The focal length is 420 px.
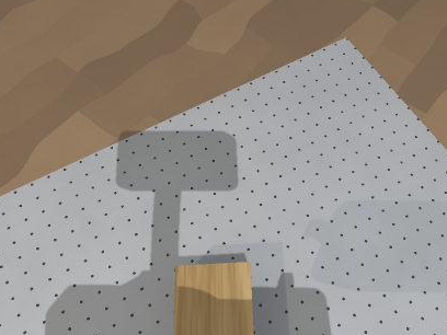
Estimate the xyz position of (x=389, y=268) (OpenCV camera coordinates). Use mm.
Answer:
(109, 66, 262)

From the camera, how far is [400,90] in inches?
13.05

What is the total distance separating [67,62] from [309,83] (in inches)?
7.81

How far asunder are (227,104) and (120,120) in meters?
0.082

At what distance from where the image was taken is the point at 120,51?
368mm

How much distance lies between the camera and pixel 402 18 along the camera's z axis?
1.209 feet

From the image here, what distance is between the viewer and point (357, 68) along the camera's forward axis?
0.343 m

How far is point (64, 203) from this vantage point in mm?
302

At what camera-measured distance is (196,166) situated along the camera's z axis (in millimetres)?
309

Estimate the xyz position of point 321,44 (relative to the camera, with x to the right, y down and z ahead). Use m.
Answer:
(0.084, -0.105, 0.359)

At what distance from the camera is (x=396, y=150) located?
11.95 inches

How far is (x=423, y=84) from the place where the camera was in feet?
1.091

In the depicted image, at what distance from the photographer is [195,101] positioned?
339mm

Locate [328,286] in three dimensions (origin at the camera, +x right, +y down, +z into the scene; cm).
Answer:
(6.8, 7.6, 26.0)
